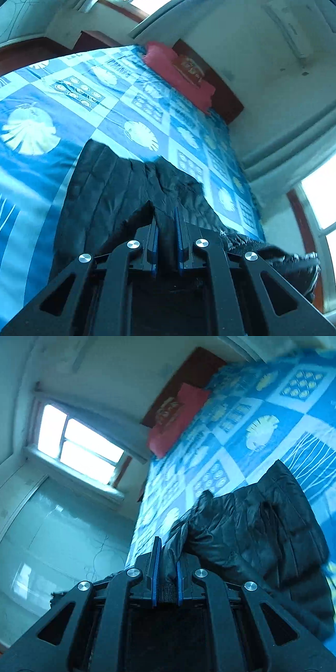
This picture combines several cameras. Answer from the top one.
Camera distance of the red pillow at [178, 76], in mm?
1207 mm
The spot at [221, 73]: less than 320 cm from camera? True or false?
True
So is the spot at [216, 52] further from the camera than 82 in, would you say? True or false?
False
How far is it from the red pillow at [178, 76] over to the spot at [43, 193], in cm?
133.9 cm
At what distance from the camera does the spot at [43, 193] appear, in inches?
7.8 in
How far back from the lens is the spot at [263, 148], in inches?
42.8 in
